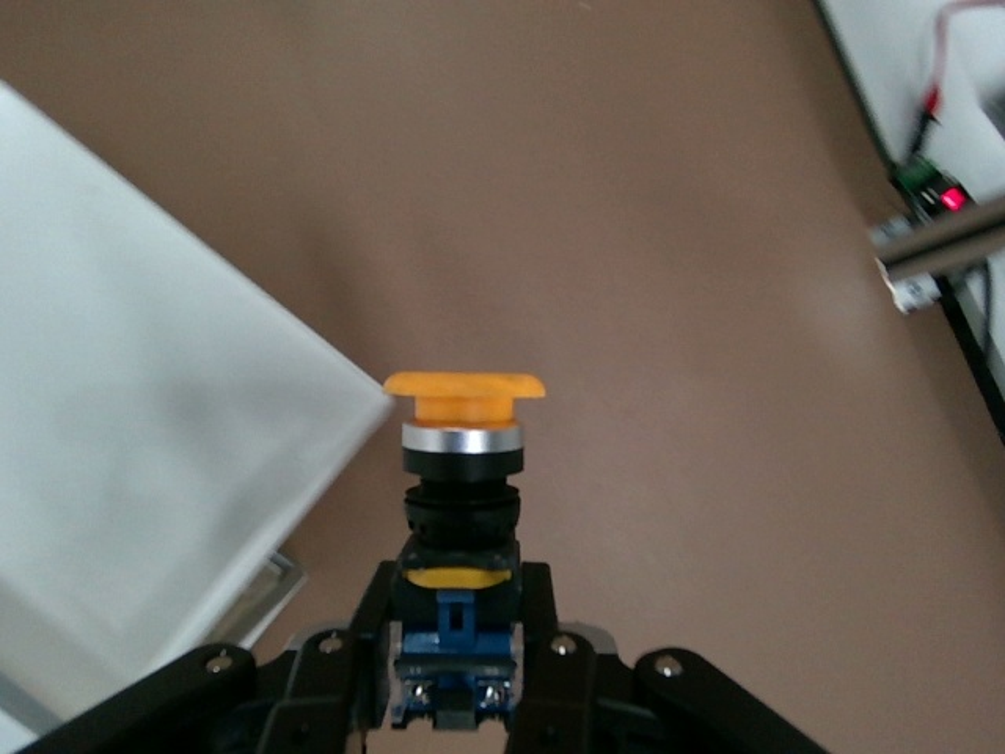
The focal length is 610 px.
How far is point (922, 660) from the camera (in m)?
0.513
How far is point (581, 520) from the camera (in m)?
0.509
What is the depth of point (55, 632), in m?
0.290
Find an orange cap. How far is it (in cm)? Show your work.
Position in the image: (451, 399)
Opposite edges: (464, 373), (464, 426)
Span in the image = 426 - 373 = 53 px
Actual span: about 1.2 cm
Distance from the camera = focal length * actual span / span in the image = 610 * 1.2 / 53 = 13.8 cm
